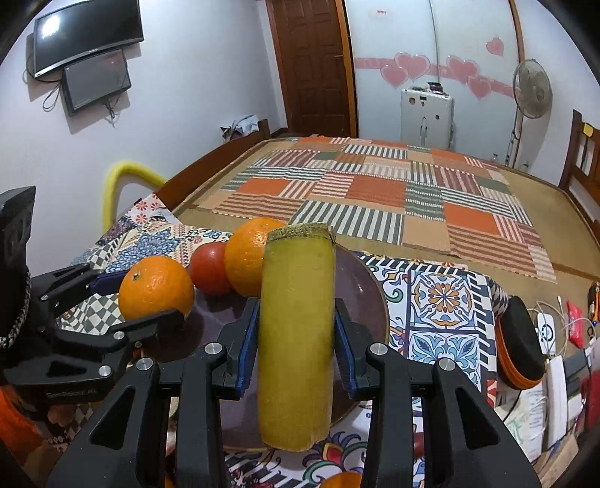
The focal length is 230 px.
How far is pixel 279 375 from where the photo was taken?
0.087m

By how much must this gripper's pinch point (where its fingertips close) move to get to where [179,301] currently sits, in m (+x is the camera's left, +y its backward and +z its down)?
(0.080, -0.016, -0.001)

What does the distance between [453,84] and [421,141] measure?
657mm

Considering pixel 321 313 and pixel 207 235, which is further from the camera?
pixel 207 235

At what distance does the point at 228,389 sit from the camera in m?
0.063

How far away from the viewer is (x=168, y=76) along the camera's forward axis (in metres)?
1.077

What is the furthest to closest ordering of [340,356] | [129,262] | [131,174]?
[131,174], [129,262], [340,356]

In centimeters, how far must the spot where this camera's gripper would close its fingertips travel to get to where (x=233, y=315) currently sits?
7.7

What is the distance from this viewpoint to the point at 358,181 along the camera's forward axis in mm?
729

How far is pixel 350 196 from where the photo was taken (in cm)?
66.6

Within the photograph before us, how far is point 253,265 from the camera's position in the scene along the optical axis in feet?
0.504

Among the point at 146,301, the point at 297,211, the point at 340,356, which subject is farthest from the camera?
the point at 297,211

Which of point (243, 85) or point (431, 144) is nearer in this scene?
point (431, 144)

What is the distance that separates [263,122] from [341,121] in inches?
57.02

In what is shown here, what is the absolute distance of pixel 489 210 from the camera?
534mm

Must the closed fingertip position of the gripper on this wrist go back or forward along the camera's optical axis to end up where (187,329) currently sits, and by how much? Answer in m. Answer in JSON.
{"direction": "forward", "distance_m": 0.048}

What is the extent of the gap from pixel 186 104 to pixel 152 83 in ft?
1.168

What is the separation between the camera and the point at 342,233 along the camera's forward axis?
547mm

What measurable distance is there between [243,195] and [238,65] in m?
1.836

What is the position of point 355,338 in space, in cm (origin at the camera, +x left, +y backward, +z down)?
(-2.4, -8.3, 3.4)

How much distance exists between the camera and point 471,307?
6.17 inches

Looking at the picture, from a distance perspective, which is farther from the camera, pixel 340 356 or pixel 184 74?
pixel 184 74

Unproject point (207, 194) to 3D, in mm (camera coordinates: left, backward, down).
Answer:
(327, -833, -211)

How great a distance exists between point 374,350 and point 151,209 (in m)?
0.781

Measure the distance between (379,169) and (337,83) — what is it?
1.898 metres

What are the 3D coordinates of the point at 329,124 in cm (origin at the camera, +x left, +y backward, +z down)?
(-42.0, -234.9, -142.3)

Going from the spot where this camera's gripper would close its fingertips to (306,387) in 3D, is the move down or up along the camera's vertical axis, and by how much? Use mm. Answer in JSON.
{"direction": "down", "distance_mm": 21}
